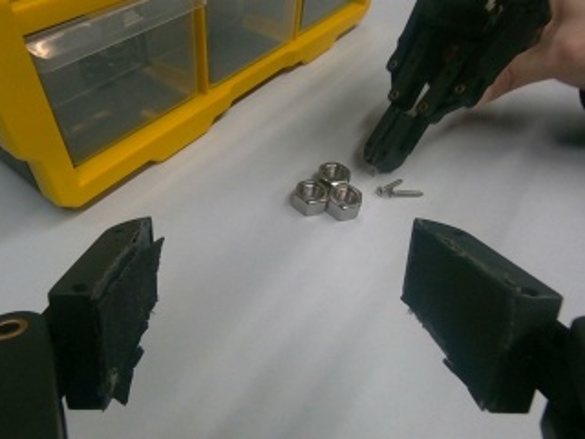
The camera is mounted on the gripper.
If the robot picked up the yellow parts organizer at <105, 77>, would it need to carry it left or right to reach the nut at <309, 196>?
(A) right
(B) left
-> (A) right
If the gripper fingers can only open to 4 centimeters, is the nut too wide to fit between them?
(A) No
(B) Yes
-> (A) No
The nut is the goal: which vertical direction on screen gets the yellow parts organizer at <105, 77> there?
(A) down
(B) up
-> (A) down
